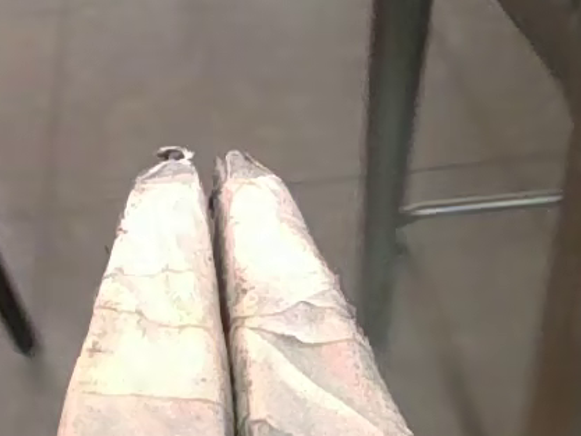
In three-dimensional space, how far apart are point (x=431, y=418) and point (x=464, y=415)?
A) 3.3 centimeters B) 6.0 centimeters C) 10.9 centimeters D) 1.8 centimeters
A)

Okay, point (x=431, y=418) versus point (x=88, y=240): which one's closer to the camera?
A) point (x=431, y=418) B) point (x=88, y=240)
A)

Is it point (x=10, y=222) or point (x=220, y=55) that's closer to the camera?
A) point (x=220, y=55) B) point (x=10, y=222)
B)

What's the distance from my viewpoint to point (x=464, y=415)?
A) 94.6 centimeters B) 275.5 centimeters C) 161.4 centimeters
A)

